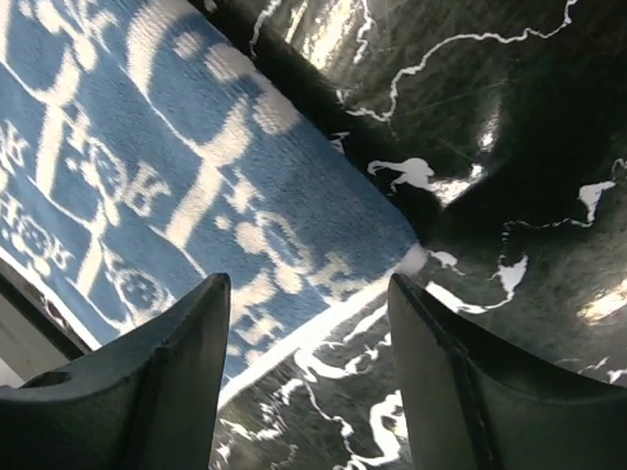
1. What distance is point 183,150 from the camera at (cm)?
17.6
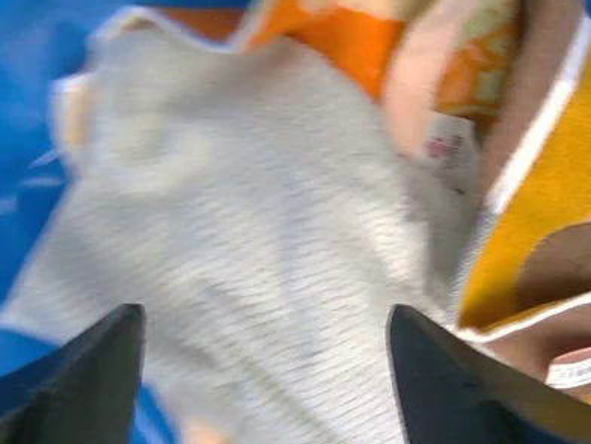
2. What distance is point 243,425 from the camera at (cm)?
26.1
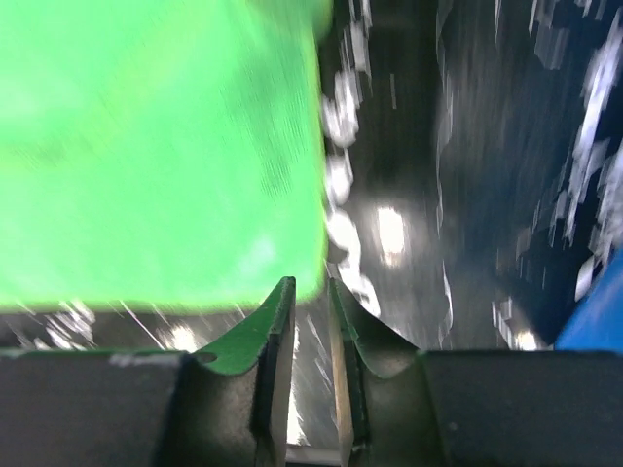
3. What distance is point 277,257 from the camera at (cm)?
21.3
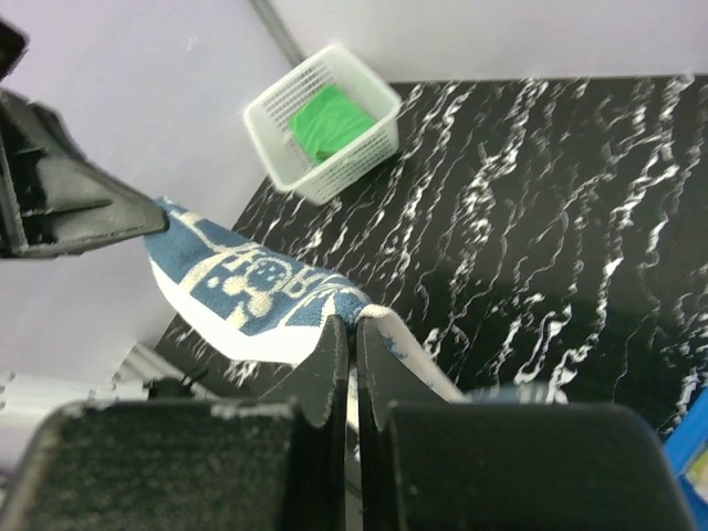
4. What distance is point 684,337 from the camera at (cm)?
47.8
